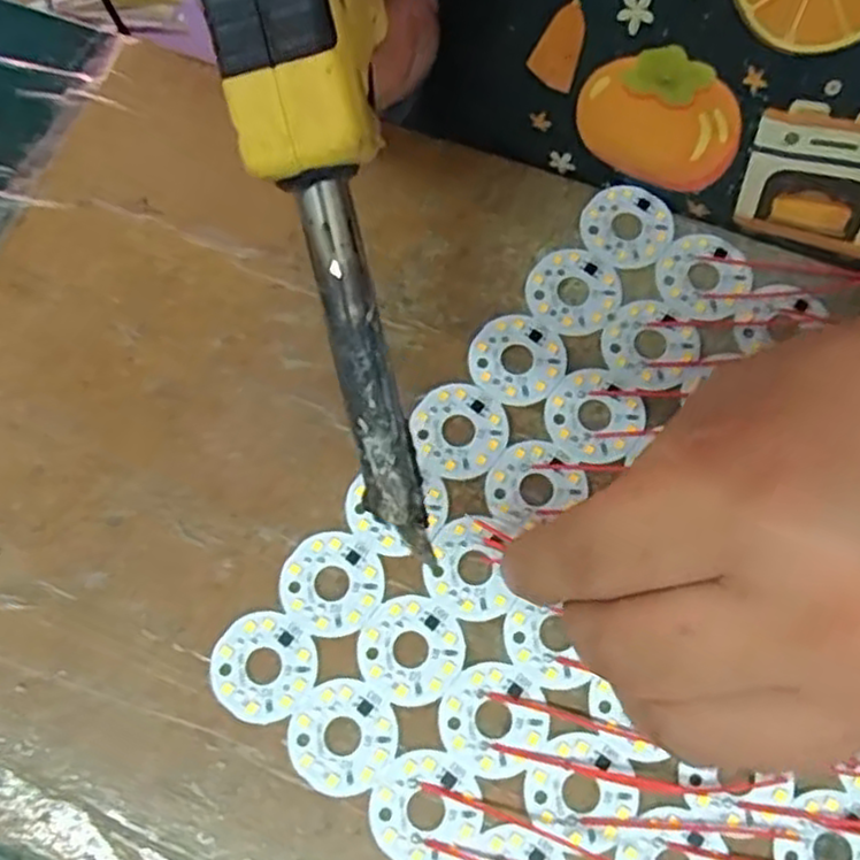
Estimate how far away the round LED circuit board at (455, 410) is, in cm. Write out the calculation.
Edges: (410, 430), (509, 430)
Real span ≈ 3.2 cm
Span in pixels = 509 - 410 = 99 px
Focal length ≈ 820 px
Distance from the camera = focal length * real span / span in pixels = 820 * 3.2 / 99 = 26.5 cm
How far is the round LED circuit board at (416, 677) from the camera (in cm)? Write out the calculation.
Edges: (411, 595), (411, 707)
Real span ≈ 3.3 cm
Span in pixels = 707 - 595 = 112 px
Distance from the camera = focal length * real span / span in pixels = 820 * 3.3 / 112 = 24.2 cm
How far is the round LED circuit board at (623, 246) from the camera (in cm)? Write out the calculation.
Edges: (579, 227), (674, 227)
Real span ≈ 3.2 cm
Span in pixels = 674 - 579 = 95 px
Distance from the camera = focal length * real span / span in pixels = 820 * 3.2 / 95 = 27.6 cm
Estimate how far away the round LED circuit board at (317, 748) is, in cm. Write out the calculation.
Edges: (342, 678), (342, 797)
Real span ≈ 3.4 cm
Span in pixels = 797 - 678 = 119 px
Distance from the camera = focal length * real span / span in pixels = 820 * 3.4 / 119 = 23.4 cm
